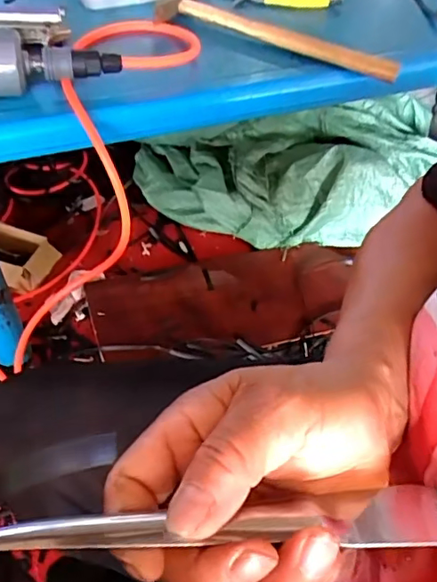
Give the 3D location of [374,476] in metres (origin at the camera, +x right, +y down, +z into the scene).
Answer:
(0.058, 0.071, 0.202)

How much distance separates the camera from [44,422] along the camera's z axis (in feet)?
1.258

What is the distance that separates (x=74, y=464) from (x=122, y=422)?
4.9 cm

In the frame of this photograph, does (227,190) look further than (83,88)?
Yes

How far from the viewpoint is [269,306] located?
1012 millimetres

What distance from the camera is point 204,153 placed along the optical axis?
1128mm

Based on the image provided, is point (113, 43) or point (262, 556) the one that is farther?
point (113, 43)

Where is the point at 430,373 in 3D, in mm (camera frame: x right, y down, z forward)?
(87, 35, 227)

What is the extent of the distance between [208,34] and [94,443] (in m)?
0.479

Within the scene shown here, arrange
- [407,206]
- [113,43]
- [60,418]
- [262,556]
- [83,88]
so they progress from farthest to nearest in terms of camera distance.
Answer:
[113,43] → [83,88] → [60,418] → [407,206] → [262,556]

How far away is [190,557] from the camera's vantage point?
163 millimetres

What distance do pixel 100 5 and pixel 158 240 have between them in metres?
0.517

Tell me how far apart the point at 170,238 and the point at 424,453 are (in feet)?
3.074

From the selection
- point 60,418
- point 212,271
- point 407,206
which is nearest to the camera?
point 407,206

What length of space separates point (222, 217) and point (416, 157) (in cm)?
39.0

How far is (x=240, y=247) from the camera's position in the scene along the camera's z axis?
1.161 metres

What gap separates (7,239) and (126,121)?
1.891 feet

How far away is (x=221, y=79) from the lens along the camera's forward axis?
0.580 meters

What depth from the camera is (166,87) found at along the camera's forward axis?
21.92 inches

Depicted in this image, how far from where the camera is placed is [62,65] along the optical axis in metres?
0.516

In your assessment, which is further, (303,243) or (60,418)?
(303,243)

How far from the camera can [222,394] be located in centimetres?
18.9

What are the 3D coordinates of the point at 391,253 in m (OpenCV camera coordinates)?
(0.097, -0.020, 0.316)
